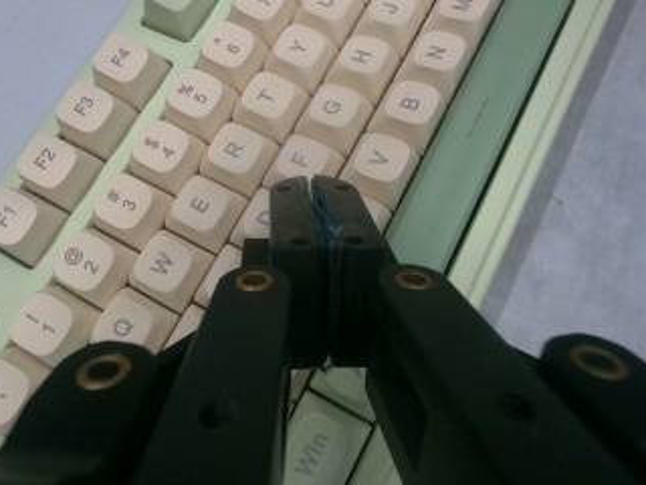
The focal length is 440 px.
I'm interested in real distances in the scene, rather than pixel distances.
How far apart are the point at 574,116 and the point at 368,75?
7.4cm

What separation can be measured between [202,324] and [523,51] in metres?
0.118

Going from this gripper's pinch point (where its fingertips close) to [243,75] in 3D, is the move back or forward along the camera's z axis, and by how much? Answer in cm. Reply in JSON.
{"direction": "forward", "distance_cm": 2.1}

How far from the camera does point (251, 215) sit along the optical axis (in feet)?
0.381

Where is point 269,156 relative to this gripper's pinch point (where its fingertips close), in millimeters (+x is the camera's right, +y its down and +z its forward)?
(-11, -20, 16)

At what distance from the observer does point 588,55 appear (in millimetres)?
136

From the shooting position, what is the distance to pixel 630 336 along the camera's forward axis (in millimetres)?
128

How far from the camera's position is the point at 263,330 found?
0.064 meters

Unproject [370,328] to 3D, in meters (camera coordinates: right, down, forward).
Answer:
(0.009, 0.017, 0.085)

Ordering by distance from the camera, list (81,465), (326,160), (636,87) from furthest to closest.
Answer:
(636,87), (326,160), (81,465)

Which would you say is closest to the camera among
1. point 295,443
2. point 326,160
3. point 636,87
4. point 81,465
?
point 81,465

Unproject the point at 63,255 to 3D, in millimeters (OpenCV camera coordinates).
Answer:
(-69, 3, 111)

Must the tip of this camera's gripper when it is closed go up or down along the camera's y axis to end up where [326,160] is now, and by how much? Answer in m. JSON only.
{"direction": "up", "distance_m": 0.018}

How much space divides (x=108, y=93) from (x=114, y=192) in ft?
0.103

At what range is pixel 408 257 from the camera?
11.1 centimetres

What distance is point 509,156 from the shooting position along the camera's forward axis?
12.5 cm

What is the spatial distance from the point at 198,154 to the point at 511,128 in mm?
90

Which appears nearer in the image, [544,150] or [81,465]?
[81,465]

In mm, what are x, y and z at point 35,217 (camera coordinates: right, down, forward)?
(-79, -7, 114)

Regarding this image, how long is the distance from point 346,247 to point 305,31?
8.3 centimetres

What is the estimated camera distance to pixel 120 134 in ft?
0.416

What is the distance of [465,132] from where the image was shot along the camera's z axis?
0.121 m

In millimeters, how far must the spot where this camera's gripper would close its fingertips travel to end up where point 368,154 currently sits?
28

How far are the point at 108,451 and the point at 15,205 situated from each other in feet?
0.314

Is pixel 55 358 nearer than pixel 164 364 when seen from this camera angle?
No

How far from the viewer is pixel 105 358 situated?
6.1cm
